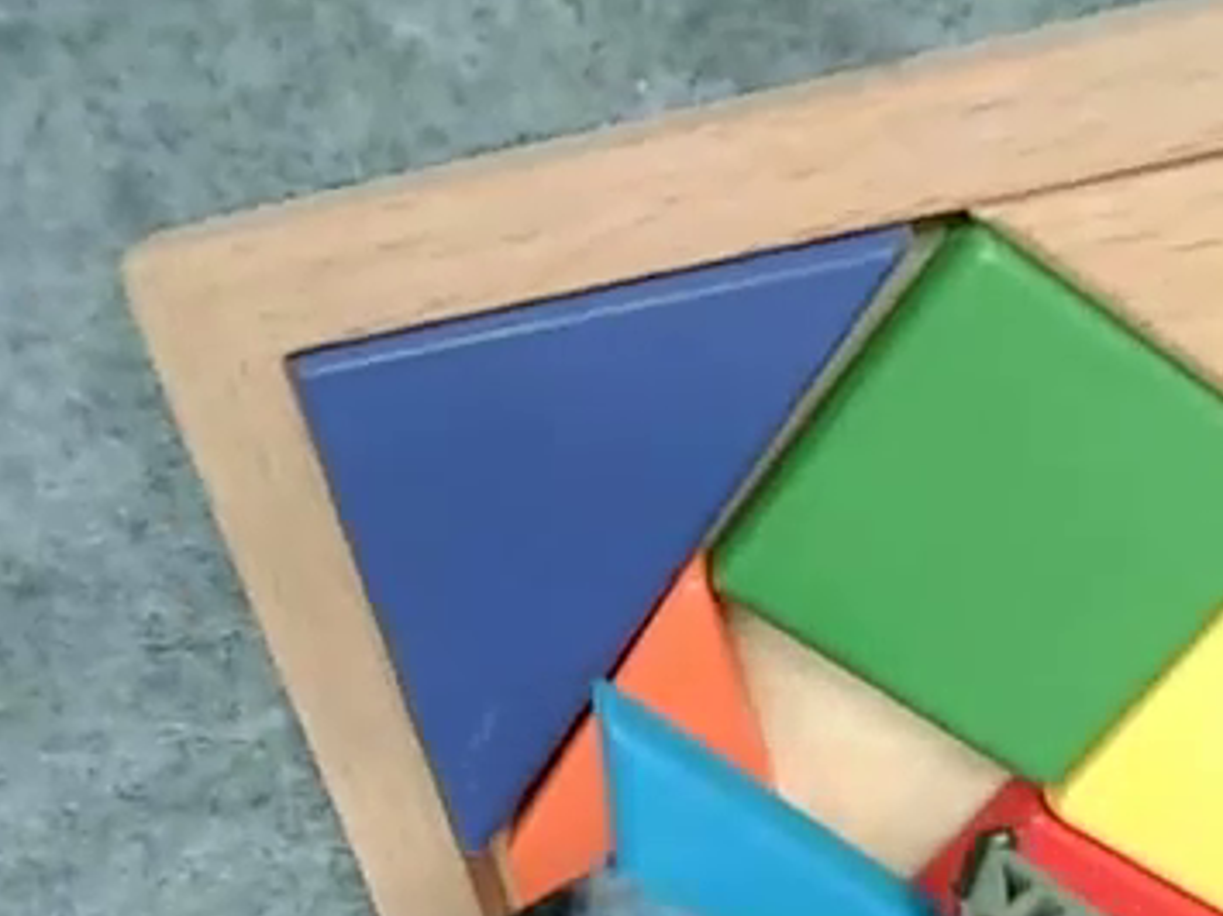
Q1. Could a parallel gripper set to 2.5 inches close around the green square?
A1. yes

